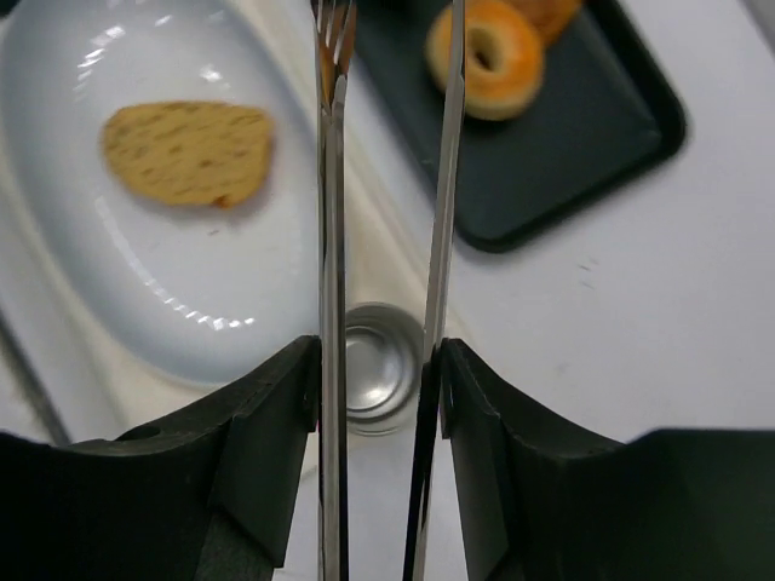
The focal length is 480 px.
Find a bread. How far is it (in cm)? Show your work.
Location: (178, 151)
Edge pixels: (104, 149), (272, 156)
Size in pixels = sqrt((272 - 104)^2 + (156 - 149)^2) = 168 px
True size ≈ 11.3 cm
Distance = focal length * true size / size in pixels = 480 * 11.3 / 168 = 32.3 cm
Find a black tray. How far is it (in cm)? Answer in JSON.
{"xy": [603, 121], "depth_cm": 41.8}
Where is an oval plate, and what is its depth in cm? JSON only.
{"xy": [202, 291], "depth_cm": 33.8}
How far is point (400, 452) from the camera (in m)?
0.353
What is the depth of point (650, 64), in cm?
40.7
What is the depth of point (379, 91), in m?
0.387
